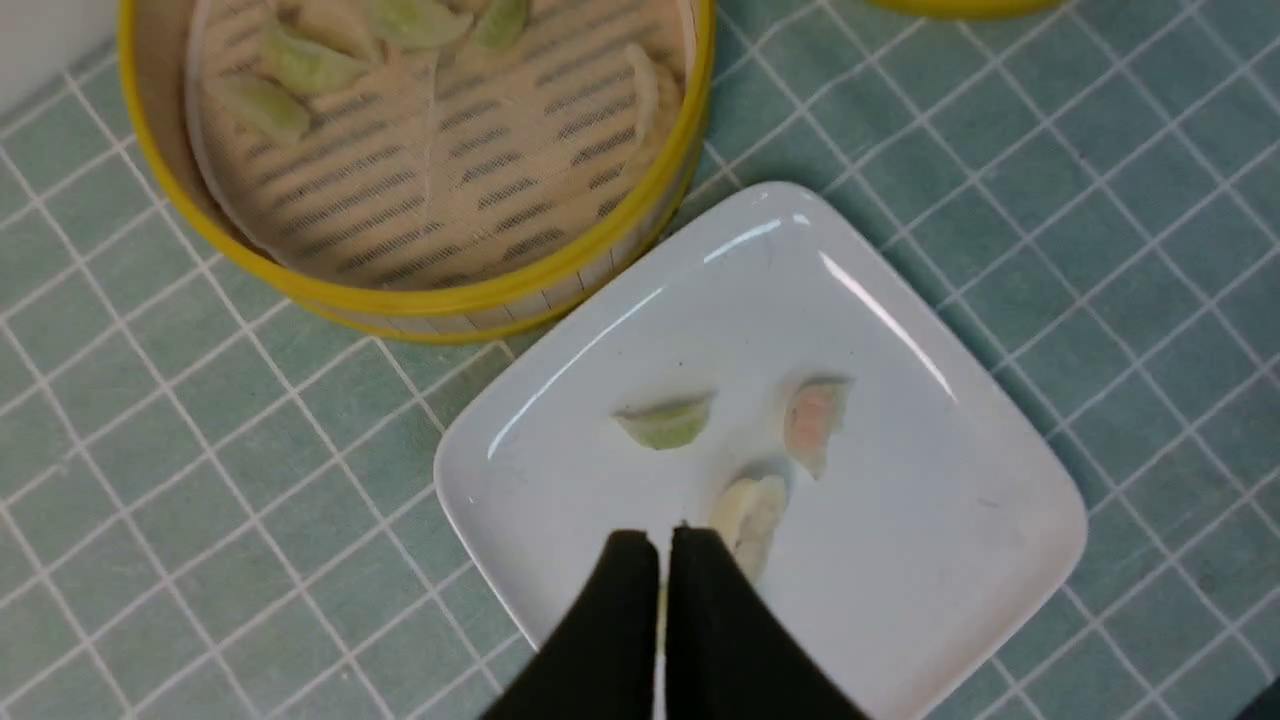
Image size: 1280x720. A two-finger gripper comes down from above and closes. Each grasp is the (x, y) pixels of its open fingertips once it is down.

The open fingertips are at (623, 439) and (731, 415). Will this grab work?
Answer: No

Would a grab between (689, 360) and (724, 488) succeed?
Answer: No

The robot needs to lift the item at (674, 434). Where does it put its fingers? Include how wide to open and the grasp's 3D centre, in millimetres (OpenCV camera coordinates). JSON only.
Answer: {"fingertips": [[655, 381], [687, 479]], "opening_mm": 49, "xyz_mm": [12, 28, 426]}

